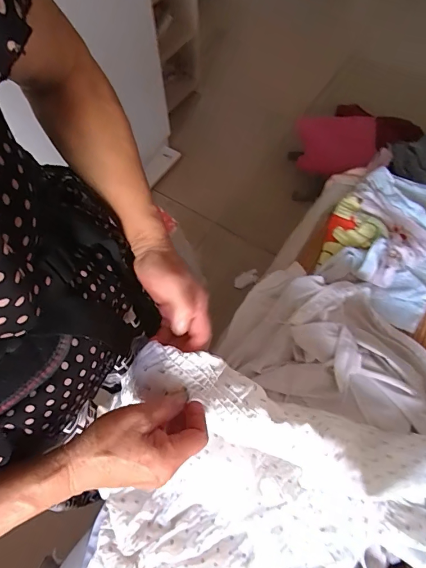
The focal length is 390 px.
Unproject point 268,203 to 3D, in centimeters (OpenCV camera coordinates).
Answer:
(21.5, -30.9, 149.9)

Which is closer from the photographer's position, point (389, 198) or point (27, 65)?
point (27, 65)

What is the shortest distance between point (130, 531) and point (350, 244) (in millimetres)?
569

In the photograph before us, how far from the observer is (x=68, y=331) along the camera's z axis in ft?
0.995

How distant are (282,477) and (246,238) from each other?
3.042 feet

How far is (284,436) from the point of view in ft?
1.265

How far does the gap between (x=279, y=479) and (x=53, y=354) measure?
310 millimetres

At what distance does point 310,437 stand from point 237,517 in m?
0.153

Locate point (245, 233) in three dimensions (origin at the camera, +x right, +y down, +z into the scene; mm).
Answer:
(109, -169, 1321)

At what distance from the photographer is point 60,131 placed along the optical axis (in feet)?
1.112

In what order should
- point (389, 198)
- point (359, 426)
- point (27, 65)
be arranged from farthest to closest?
1. point (389, 198)
2. point (359, 426)
3. point (27, 65)

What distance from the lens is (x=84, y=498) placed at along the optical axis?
2.172ft

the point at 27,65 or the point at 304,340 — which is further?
the point at 304,340

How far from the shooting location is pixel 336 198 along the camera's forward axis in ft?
2.607

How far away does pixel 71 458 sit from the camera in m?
0.283

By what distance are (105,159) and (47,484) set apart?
26.0 centimetres

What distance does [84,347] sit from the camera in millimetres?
321

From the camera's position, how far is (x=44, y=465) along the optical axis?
0.280m

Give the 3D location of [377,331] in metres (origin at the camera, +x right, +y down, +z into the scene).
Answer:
(0.271, 0.078, 0.641)

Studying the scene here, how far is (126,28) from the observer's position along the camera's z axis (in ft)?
3.093

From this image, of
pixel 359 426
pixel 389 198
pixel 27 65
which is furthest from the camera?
pixel 389 198

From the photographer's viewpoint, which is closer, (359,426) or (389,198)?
(359,426)

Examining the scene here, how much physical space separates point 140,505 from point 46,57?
1.693ft
